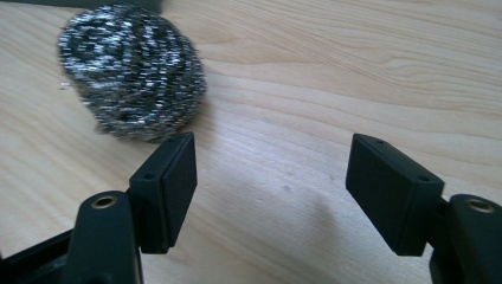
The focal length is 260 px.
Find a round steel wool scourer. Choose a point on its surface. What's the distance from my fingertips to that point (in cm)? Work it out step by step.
Where the fingertips would meet: pixel (270, 156), depth ≈ 11.2 cm
Round steel wool scourer: pixel (132, 64), depth ≈ 10.0 cm
Forward = object depth - fingertip depth = 10.0 - 11.2 = -1.2 cm
Right of the fingertips ≈ -5.5 cm
Down from the fingertips ≈ -3.7 cm
Total distance = sqrt(forward^2 + right^2 + down^2) = sqrt((-1.2)^2 + (-5.5)^2 + (-3.7)^2) = 6.7 cm
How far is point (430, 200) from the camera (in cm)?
6.5
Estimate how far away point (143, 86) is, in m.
0.10
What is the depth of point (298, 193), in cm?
12.4
